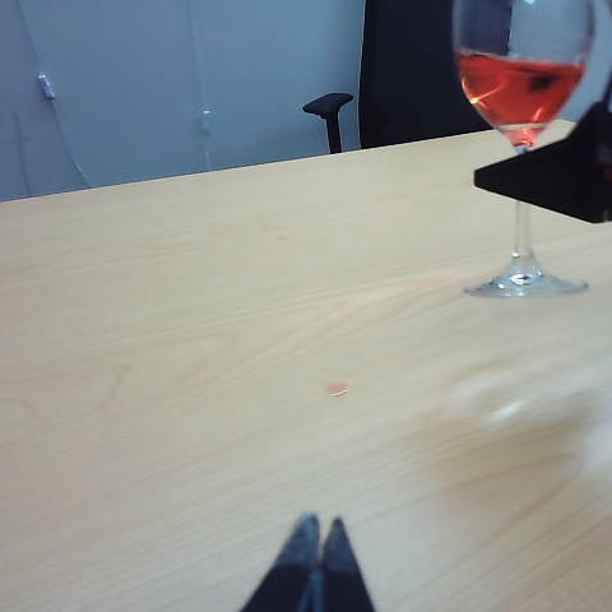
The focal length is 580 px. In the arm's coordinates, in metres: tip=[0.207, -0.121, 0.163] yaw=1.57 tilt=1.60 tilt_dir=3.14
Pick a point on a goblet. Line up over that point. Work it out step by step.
Goblet: at (523, 77)
Spot straight below the gripper: below the picture
Offset right in the picture ~ 0.084 m
Offset up in the picture ~ 0.259 m
Picture right, in the arm's axes = (cos(yaw), sin(yaw)) = (cos(1.57), sin(1.57)) = (0.001, 1.000)
Picture up, in the arm's axes = (-sin(yaw), cos(yaw)) = (-1.000, 0.001)
Move = offset right * picture right + offset up * picture up = 0.084 * (0.001, 1.000) + 0.259 * (-1.000, 0.001) = (-0.259, 0.084) m
Goal = tip + move = (0.207, -0.121) + (-0.259, 0.084) = (-0.052, -0.037) m
Distance to move = sqrt((-0.259)**2 + 0.084**2) = 0.272 m
Lined up to begin with (within 0.02 m)? 0.272 >= 0.02, so no
